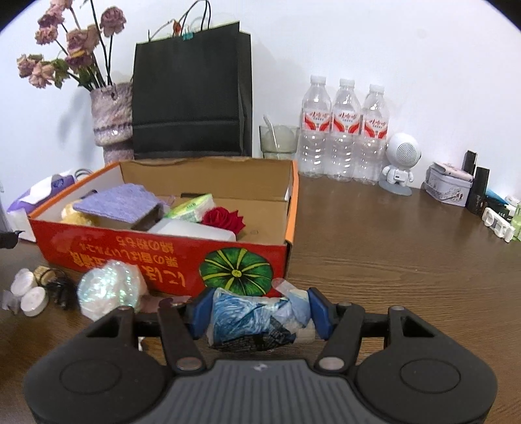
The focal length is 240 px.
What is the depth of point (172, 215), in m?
0.290
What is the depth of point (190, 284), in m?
0.202
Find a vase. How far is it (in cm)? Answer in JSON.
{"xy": [111, 103], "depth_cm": 41.9}
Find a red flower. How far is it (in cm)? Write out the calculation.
Location: (218, 217)
Edge pixels: (206, 212), (245, 225)
Size in the image = √((245 − 206)² + (225 − 212)²) = 41 px
True size ≈ 5.0 cm
Distance = focal length × true size / size in the image = 240 × 5.0 / 41 = 29.3 cm
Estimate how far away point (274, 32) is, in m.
0.399
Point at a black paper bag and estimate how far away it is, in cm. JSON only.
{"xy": [192, 87], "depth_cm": 39.8}
